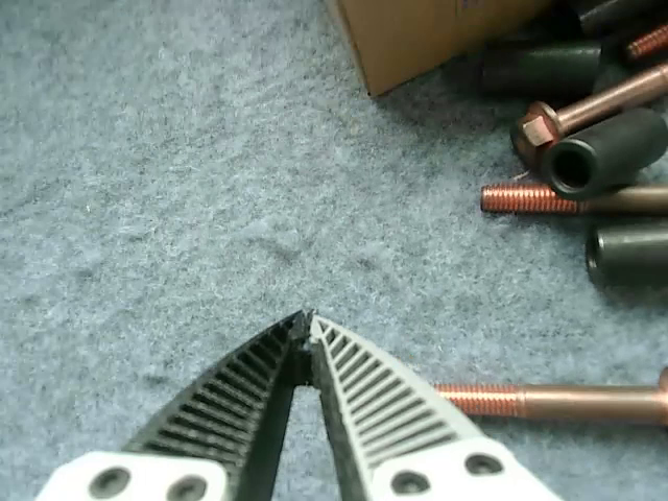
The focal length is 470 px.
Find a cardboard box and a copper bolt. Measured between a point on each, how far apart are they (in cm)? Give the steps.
Cardboard box: pixel (400, 39), depth ~ 14.7 cm
Copper bolt: pixel (544, 125), depth ~ 14.1 cm
Offset across the image ~ 5.1 cm
Depth offset = 14.7 - 14.1 = 0.6 cm
Total distance = sqrt(offset across the image**2 + depth offset**2) = sqrt(5.1**2 + 0.6**2) = 5.1 cm
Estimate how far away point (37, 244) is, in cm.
20.0
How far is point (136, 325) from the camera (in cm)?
17.8
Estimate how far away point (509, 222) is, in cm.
15.1
